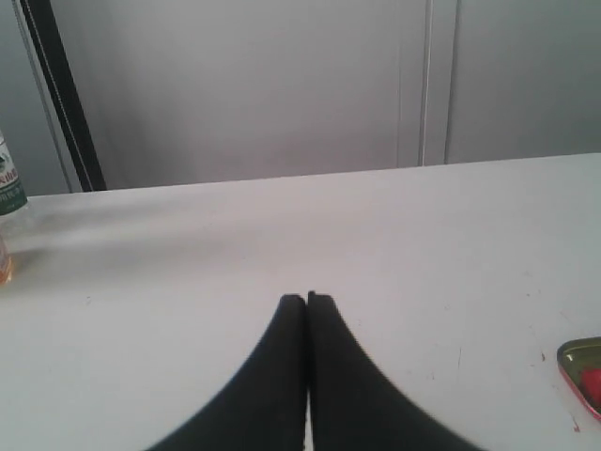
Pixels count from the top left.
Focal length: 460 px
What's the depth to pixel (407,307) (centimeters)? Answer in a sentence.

The camera's distance to pixel (407,307) comes out to 44.4 cm.

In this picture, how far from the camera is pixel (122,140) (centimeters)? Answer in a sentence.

The estimated depth of pixel (122,140) from the camera is 100.2 cm.

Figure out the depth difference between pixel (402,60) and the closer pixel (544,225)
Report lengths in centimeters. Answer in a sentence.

From the viewpoint, pixel (402,60) is farther than pixel (544,225) by approximately 33.9 cm.

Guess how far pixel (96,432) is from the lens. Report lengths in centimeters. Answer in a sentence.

The camera depth at pixel (96,432) is 34.2 cm.

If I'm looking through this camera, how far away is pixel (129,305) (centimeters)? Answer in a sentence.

Pixel (129,305) sits 47.7 cm from the camera.

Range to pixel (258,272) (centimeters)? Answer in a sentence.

Along the camera's viewing axis, pixel (258,272) is 51.7 cm out.

